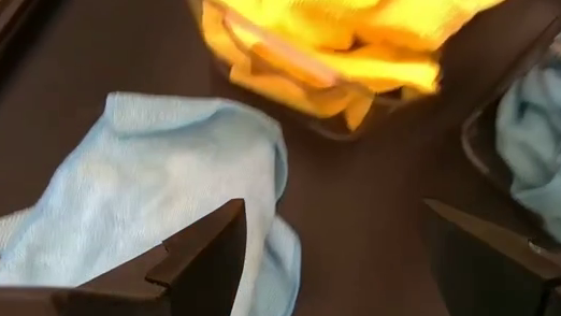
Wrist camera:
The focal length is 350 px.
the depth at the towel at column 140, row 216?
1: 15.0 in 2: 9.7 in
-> 2: 9.7 in
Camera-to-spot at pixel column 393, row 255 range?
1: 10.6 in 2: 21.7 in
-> 1: 10.6 in
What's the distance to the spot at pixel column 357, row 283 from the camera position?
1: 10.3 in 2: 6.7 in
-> 1: 10.3 in
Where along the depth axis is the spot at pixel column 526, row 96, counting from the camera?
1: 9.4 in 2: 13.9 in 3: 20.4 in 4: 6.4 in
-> 1: 9.4 in
